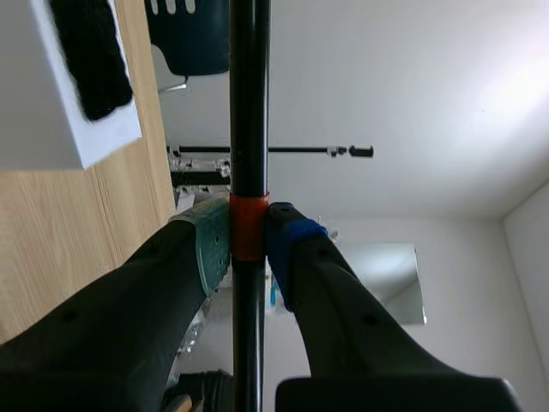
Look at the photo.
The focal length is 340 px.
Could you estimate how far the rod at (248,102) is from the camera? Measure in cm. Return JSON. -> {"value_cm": 11}
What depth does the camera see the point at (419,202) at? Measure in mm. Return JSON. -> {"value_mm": 2399}
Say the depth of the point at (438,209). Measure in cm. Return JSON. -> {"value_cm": 245}
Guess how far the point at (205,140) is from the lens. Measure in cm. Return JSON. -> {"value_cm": 186}
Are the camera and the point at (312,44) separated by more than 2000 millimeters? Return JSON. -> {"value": false}
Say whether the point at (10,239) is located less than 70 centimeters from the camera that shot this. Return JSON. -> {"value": true}
